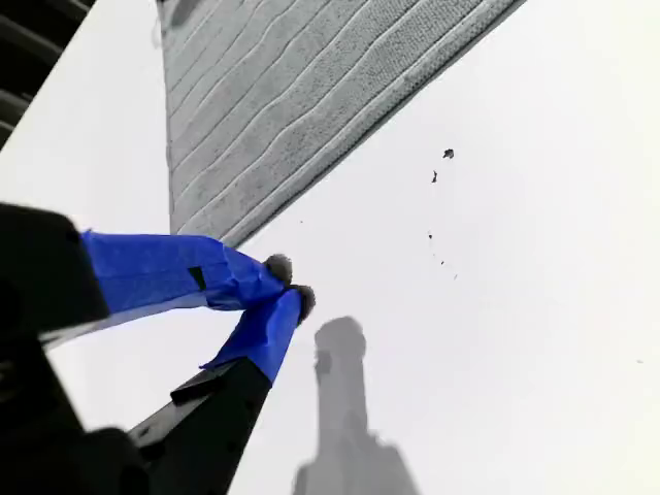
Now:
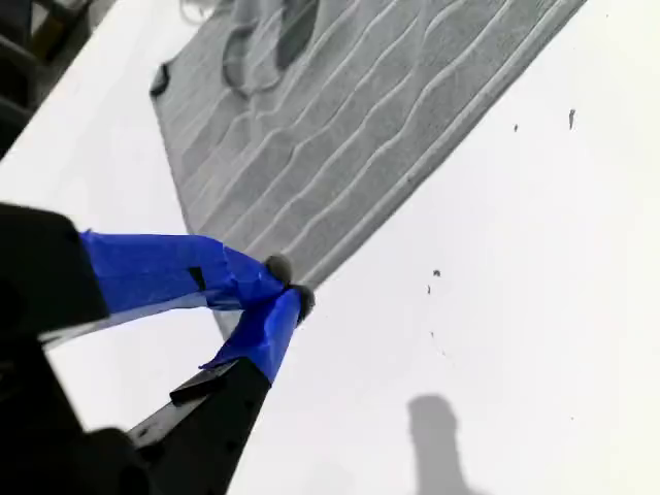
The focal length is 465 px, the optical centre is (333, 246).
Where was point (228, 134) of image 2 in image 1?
[230, 20]
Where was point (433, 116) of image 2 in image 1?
out of view
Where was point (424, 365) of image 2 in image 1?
[415, 287]
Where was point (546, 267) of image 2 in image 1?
[622, 134]
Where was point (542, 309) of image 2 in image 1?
[609, 200]
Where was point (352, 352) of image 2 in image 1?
[325, 269]
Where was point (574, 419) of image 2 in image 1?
[645, 376]
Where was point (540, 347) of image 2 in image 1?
[598, 258]
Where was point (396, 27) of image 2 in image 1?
out of view
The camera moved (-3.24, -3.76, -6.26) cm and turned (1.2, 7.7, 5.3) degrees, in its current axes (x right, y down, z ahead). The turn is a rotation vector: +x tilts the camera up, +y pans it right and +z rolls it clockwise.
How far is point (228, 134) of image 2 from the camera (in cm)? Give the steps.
In image 1: (230, 20)
Lens distortion: small
With the camera's turn undone = (230, 20) rotated by (-1.2, -7.7, -5.3) degrees = (142, 36)
Shift in y = 36 - 134 = -98 px
Pixels from centre = 36 - 246 = -210 px
Depth = (focal length * move down - pixels from centre * move ahead) / shift = (465 * (-3.76) - (-210) * (-6.26)) / (-98) = (-1748.4 - 1314.6) / (-98) = -3063 / (-98) = 31.3 cm
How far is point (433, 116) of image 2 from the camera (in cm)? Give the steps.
In image 1: out of view, so can't triangulate
Depth: about 22.5 cm
